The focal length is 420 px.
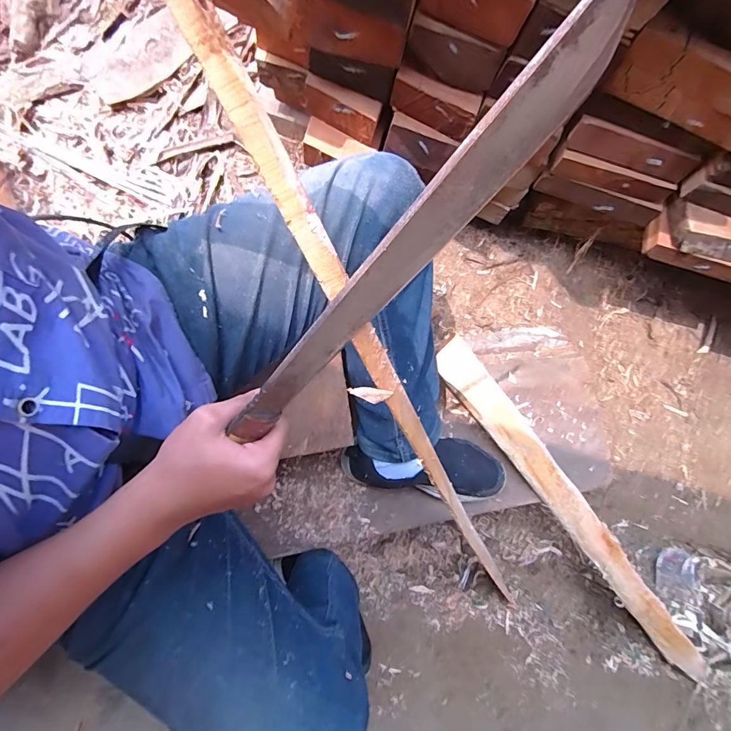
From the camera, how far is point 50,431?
281 millimetres

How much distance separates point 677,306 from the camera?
924mm

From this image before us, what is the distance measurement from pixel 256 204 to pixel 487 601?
2.809 ft

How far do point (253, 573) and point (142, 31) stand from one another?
1084 mm

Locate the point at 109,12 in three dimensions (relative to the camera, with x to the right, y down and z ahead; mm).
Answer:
(-557, -769, 921)

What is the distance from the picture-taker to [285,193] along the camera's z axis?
214 millimetres

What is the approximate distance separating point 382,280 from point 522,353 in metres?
0.623

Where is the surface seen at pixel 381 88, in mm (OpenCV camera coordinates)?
(23, -408, 622)

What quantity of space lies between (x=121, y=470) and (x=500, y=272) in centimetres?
78.8

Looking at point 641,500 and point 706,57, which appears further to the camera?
point 641,500

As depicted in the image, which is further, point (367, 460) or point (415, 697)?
point (415, 697)

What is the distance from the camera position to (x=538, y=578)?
904 millimetres

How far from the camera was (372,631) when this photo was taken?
2.684 ft

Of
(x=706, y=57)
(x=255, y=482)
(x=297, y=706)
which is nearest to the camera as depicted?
(x=255, y=482)

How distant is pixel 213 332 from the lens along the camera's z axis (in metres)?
0.440

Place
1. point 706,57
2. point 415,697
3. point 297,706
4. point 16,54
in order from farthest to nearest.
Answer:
point 16,54
point 415,697
point 706,57
point 297,706

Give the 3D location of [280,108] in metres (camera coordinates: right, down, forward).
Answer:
(-0.172, -0.519, 0.854)

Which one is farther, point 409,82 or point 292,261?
point 409,82

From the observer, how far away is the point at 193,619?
0.389 m

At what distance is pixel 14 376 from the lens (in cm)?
25.3

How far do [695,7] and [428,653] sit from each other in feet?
3.402

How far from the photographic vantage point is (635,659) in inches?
33.69

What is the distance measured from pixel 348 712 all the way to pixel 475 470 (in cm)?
36.3
